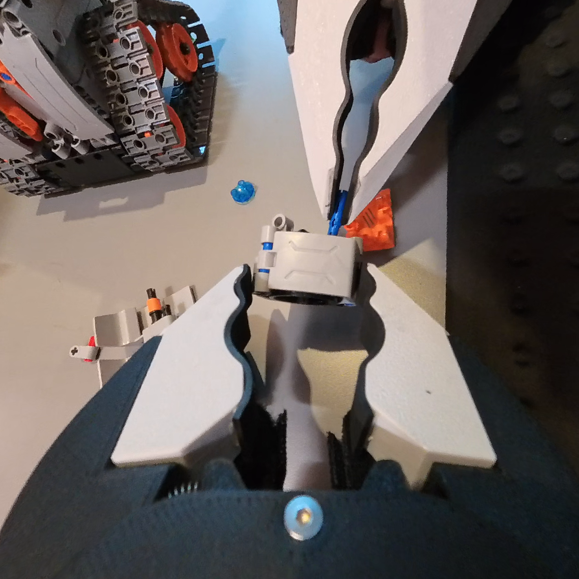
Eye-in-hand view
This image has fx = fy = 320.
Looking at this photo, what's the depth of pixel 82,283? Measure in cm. 23 centimeters
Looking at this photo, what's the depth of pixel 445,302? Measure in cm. 15 centimeters
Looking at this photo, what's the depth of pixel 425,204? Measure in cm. 18 centimeters
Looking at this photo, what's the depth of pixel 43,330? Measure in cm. 23 centimeters
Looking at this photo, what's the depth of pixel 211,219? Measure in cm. 22 centimeters
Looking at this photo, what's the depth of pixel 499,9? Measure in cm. 10 centimeters
